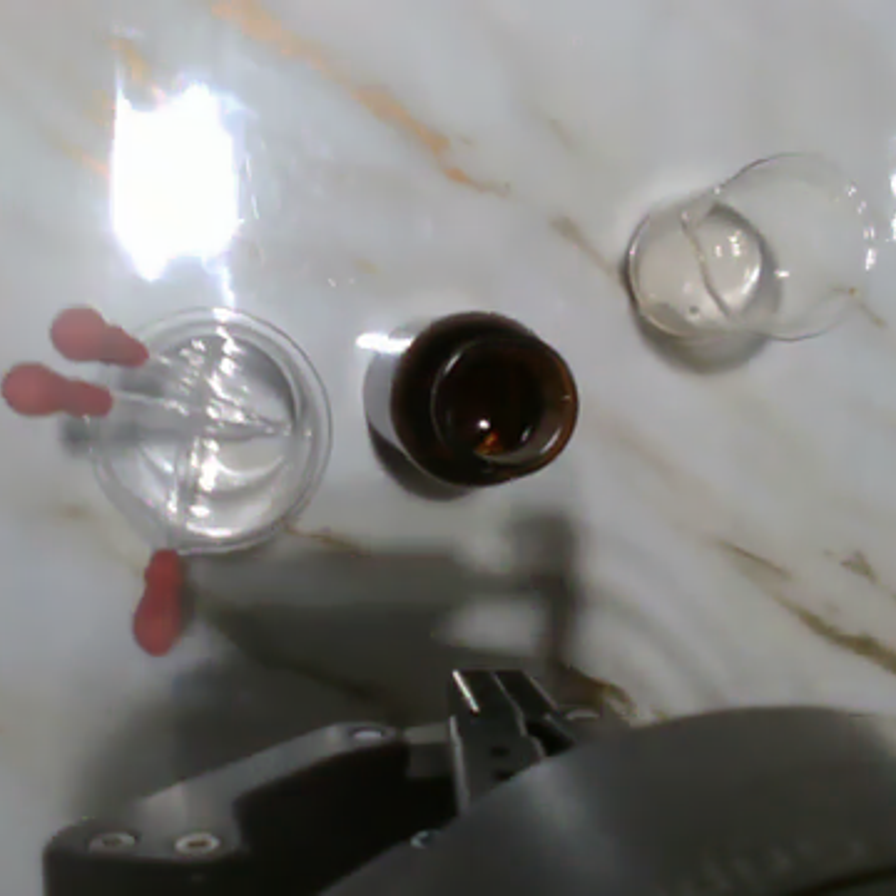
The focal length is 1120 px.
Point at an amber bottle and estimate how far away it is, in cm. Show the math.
Position in the image: (484, 396)
Edges: (446, 316), (496, 483)
Apparent size = sqrt((496 - 446)^2 + (483 - 316)^2) = 174 px
Real size: about 5.4 cm
Depth = focal length * real size / apparent size = 1120 * 5.4 / 174 = 34.8 cm
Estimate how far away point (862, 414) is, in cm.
44.0
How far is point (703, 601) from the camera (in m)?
0.441
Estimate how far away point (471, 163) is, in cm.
41.7
